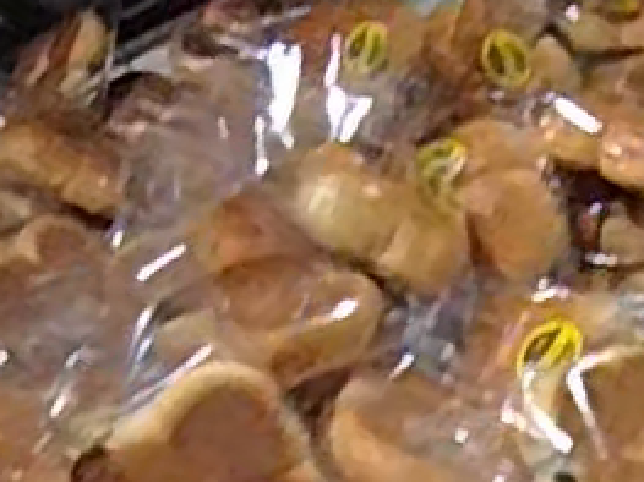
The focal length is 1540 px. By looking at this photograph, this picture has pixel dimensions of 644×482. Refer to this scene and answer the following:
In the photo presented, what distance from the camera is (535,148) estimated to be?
0.966m

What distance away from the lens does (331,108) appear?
3.251ft

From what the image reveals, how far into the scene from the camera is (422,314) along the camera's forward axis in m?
0.848

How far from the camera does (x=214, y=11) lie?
1221 millimetres

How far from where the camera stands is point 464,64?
1066mm

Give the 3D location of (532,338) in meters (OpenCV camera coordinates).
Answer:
(0.113, 0.053, 0.832)

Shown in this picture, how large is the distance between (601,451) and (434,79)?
40.0cm

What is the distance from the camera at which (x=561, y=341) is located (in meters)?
0.823

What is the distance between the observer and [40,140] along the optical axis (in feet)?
3.403

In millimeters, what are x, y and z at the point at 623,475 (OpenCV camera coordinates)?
(145, 113, 743)

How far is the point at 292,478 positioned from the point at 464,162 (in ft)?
1.043

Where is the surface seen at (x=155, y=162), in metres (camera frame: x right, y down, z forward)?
(-0.112, -0.053, 1.036)

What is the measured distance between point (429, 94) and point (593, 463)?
395 millimetres

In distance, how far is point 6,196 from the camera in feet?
3.392

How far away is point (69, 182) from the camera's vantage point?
1038 millimetres
